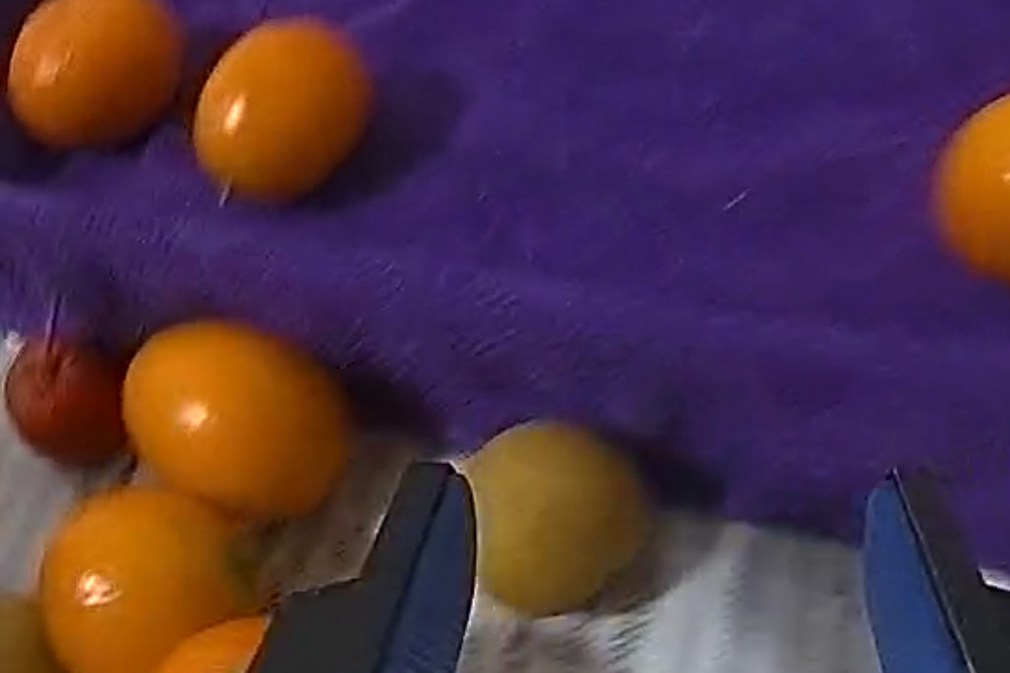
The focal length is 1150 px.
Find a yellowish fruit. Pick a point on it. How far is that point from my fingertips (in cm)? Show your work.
Where the fingertips would meet: at (676, 517), depth ≈ 12.9 cm
Yellowish fruit: at (564, 514), depth ≈ 14.9 cm
Forward = object depth - fingertip depth = 14.9 - 12.9 = 2.0 cm
Right of the fingertips ≈ -1.5 cm
Down from the fingertips ≈ 0.5 cm
Straight-line distance = sqrt(forward^2 + right^2 + down^2) = sqrt(2.0^2 + (-1.5)^2 + 0.5^2) = 2.5 cm
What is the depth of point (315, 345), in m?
0.169
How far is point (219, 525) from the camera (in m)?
0.150
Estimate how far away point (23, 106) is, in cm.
22.0
